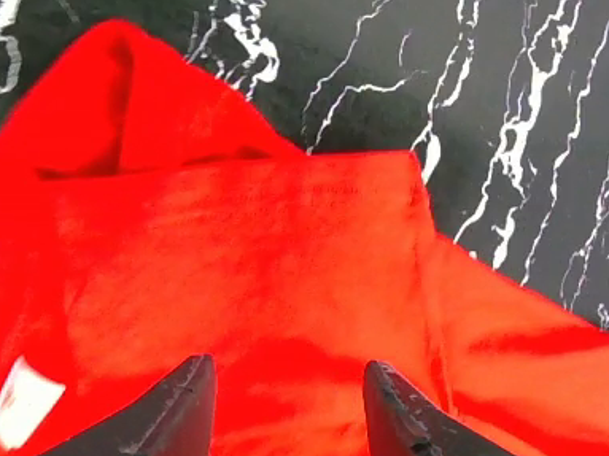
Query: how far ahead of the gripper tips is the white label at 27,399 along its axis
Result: The white label at 27,399 lies ahead of the gripper tips, along the gripper axis, by 39 millimetres.
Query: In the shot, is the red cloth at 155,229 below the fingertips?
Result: No.
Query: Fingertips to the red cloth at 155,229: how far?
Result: The straight-line distance between the gripper tips and the red cloth at 155,229 is 118 millimetres.
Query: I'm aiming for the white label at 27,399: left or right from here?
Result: Relative to the gripper, the white label at 27,399 is on the left.
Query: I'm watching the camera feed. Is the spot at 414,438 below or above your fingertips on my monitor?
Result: In the picture, the spot at 414,438 is below the fingertips.
